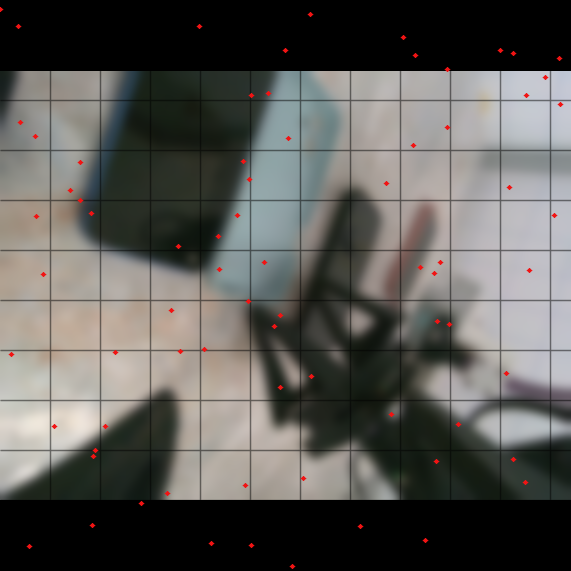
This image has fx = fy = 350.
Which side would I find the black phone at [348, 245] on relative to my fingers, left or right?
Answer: Right!
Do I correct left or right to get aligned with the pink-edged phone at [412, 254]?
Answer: Should be right.
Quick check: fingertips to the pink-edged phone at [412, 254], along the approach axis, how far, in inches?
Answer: It's 14.7 inches.
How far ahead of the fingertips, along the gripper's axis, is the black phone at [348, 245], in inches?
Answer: Estimated 9.0 inches.
